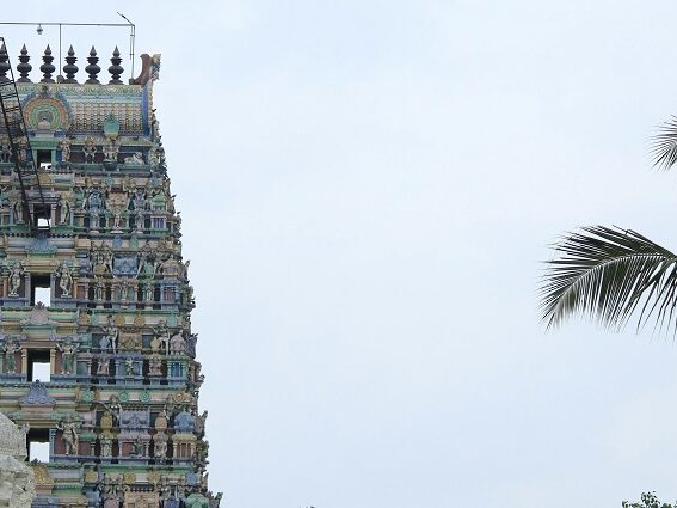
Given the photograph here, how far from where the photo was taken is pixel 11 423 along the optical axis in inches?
2670

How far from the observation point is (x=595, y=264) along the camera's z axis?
2969 centimetres

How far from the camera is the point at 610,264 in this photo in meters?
29.6

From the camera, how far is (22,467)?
6458cm

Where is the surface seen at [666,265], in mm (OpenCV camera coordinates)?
(3940, 143, 29363)

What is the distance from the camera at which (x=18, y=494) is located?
6367 centimetres

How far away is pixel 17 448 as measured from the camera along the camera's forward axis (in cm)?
6650

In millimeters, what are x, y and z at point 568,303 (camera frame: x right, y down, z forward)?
(2784, 592, 29540)

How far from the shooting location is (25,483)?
212 feet

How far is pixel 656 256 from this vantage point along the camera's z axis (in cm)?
2938

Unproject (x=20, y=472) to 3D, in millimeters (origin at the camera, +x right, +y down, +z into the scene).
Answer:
(-8375, 5763, 64138)

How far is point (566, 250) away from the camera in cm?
2970
